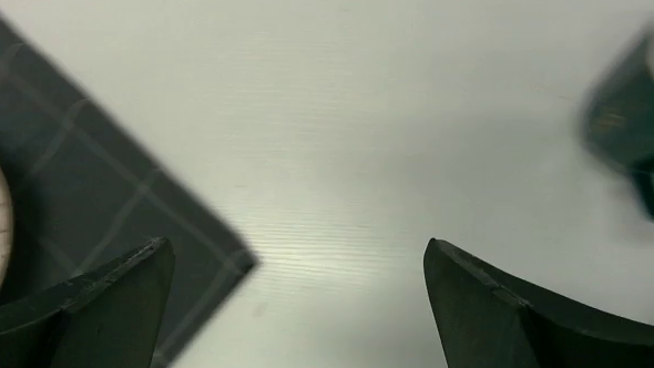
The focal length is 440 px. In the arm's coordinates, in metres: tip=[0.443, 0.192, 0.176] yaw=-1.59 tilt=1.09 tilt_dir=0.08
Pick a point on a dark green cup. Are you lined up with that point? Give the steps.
Dark green cup: pixel (623, 122)
Spot straight below the gripper: (341, 269)
Offset right in the picture ≈ 0.159 m
Offset up in the picture ≈ 0.071 m
Picture right, in the arm's axes = (cos(yaw), sin(yaw)) = (cos(-1.59), sin(-1.59)) = (-0.019, -1.000)
Picture up, in the arm's axes = (-sin(yaw), cos(yaw)) = (1.000, -0.019)
Move = offset right · picture right + offset up · picture up = 0.159 · (-0.019, -1.000) + 0.071 · (1.000, -0.019) = (0.068, -0.160) m
Target = tip + move = (0.443, 0.192) + (0.068, -0.160) = (0.511, 0.032) m
Distance to move = √(0.068² + (-0.160)²) = 0.174 m
Lined up (within 0.02 m)? 0.174 ≥ 0.02, so no
